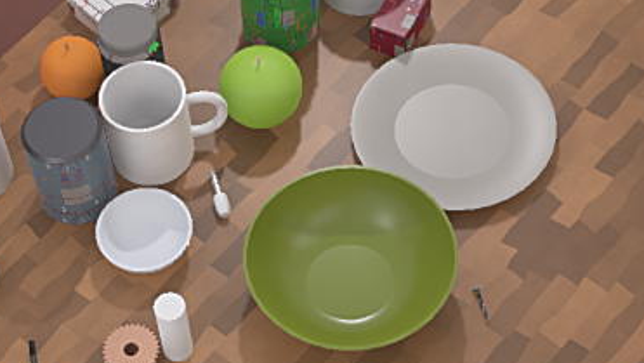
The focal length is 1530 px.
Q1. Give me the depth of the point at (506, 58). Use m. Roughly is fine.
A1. about 1.5 m

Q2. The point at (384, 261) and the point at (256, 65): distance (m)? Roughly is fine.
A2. about 0.2 m

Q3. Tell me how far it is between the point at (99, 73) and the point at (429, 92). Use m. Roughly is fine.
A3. about 0.3 m

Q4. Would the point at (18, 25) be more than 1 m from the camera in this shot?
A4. yes

